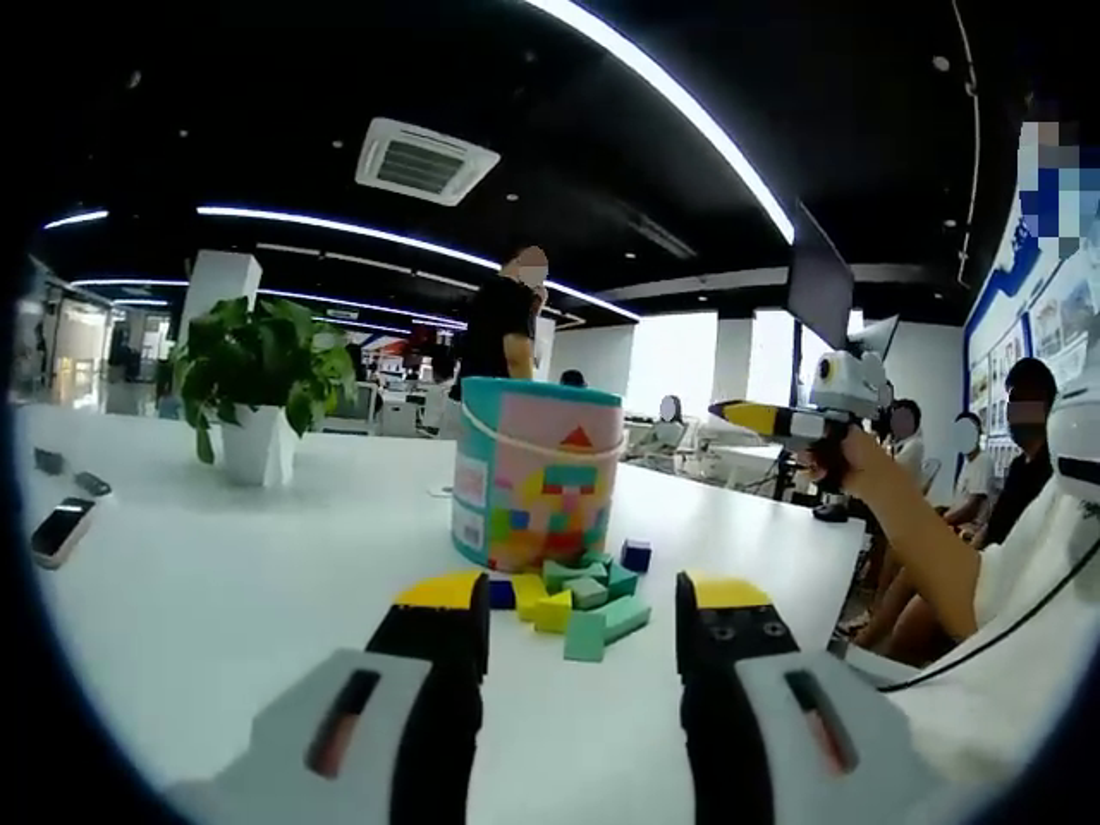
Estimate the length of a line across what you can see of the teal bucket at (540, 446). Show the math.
Real span ≈ 17.0 cm
Edge pixels: (456, 470), (612, 485)
Apparent span = √((612 − 456)² + (485 − 470)²) = 157 px
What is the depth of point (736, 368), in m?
4.718
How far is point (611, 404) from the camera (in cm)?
37.7
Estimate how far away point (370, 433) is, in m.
2.509
